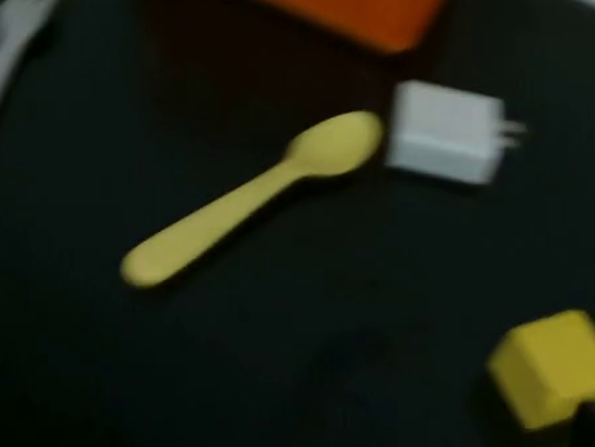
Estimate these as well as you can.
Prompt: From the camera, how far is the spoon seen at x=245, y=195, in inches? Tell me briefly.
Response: The spoon seen at x=245, y=195 is at a depth of 16 inches.

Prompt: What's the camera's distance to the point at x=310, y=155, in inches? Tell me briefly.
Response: The point at x=310, y=155 lies at roughly 17 inches from the camera.

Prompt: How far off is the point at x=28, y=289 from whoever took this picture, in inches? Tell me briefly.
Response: Seen from the camera, the point at x=28, y=289 lies at a depth of 15 inches.

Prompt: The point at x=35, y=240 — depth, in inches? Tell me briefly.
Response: The distance from the camera to the point at x=35, y=240 is 15 inches.

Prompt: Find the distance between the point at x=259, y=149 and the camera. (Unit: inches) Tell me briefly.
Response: Along the camera's viewing axis, the point at x=259, y=149 is 18 inches out.

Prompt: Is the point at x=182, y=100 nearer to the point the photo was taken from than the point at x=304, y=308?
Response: Nope.

